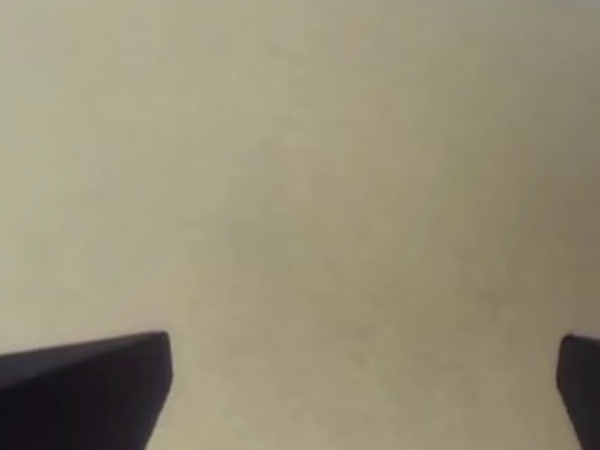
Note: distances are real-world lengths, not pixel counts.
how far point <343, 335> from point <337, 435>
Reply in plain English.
About 4.0cm apart.

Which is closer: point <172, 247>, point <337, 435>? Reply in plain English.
Point <337, 435>.

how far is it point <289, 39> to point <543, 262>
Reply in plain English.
approx 18.4cm

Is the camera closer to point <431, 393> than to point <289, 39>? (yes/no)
yes

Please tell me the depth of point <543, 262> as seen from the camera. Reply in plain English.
About 28.1cm from the camera.

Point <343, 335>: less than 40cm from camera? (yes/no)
yes

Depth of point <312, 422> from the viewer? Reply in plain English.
Close to 21.1cm.

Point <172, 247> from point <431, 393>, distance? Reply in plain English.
I get 10.9cm.

